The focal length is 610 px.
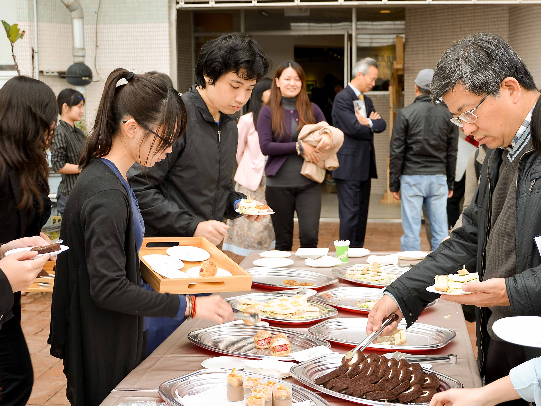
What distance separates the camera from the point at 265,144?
5204 mm

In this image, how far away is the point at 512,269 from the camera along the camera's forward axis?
6.56ft

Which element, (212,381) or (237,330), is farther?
(237,330)

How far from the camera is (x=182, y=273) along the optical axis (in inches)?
85.8

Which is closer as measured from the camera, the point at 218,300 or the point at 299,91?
the point at 218,300

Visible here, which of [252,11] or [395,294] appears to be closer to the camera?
[395,294]

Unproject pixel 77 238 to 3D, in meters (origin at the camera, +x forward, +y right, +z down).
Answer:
(2.04, -0.64, 0.12)

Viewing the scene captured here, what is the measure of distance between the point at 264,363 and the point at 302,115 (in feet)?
11.7

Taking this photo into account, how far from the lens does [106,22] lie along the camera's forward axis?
8202 mm

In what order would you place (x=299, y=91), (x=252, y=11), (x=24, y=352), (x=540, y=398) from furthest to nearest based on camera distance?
(x=252, y=11), (x=299, y=91), (x=24, y=352), (x=540, y=398)

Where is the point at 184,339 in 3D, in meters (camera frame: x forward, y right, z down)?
(2.28, -0.32, 0.51)

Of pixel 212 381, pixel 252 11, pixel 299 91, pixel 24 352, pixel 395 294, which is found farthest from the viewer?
pixel 252 11

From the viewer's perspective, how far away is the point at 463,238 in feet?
8.08

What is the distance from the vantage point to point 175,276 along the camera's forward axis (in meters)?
2.13

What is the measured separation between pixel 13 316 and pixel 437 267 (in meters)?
1.75

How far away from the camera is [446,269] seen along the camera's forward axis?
2.42 metres

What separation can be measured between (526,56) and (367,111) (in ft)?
11.3

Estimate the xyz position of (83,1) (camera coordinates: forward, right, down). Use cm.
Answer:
(823, -248, -268)

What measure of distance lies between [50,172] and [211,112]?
4.62 meters

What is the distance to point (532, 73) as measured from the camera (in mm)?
8383

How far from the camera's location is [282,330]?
2.30 metres

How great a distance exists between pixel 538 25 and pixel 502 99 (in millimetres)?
6739

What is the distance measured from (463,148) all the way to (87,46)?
5.12 m
